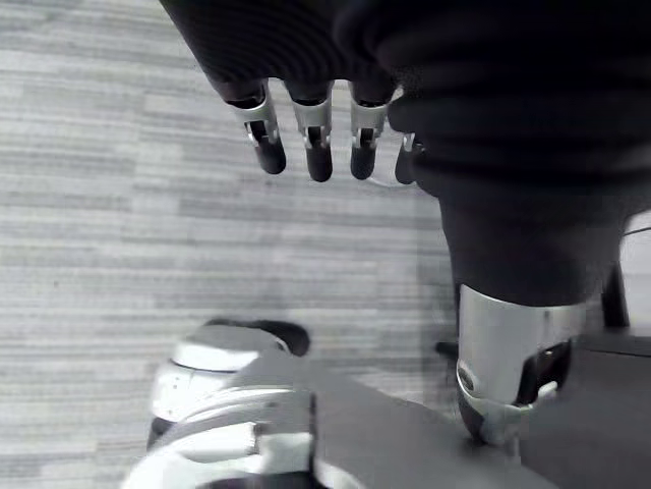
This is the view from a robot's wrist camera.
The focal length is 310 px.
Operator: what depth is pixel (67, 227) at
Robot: 21.3 in
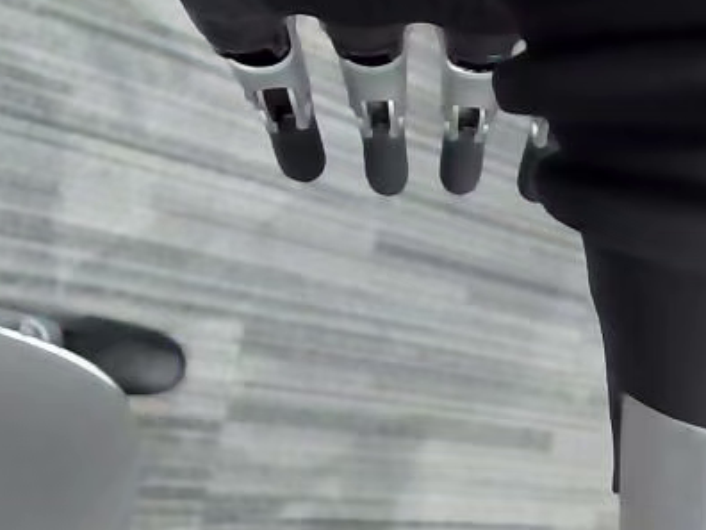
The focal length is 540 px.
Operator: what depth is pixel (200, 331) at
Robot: 25.5 in
